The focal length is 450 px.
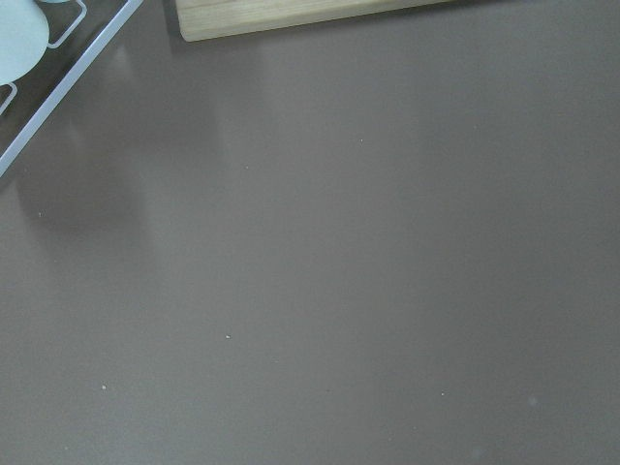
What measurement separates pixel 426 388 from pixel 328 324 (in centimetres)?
10.0

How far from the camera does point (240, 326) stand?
0.376 m

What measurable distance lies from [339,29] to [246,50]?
0.081 metres

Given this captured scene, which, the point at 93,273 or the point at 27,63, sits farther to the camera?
the point at 93,273

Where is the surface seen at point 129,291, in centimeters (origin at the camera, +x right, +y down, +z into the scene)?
(-15.0, 4.6, 37.2)

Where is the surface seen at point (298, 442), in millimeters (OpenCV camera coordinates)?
(-10, 173, 376)

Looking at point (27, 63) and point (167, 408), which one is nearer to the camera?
point (27, 63)

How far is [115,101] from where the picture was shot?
0.375 metres

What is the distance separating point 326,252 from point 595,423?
27.6 centimetres

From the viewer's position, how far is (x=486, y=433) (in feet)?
1.257

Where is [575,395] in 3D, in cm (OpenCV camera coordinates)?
(22.9, 13.9, 38.7)

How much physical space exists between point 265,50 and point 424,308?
0.257 meters

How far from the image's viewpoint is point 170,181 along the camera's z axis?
376 millimetres

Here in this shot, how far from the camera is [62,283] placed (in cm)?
37.0

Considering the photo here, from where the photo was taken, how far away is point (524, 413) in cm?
38.5

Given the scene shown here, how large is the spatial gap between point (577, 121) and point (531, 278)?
14.3 centimetres

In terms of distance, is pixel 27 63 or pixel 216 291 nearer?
pixel 27 63

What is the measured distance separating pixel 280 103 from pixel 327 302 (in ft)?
0.568

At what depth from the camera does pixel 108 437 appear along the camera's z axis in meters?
0.369

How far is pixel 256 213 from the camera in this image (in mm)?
378

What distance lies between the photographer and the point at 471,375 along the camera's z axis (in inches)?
15.10
